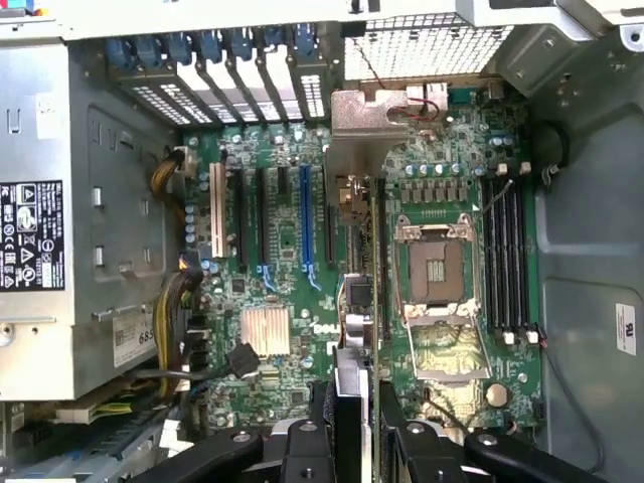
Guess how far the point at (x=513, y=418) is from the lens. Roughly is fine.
About 35 centimeters from the camera.

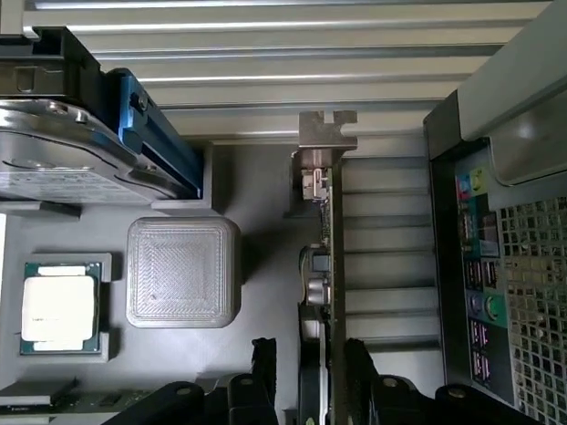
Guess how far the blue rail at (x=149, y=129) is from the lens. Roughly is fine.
About 12 centimeters from the camera.

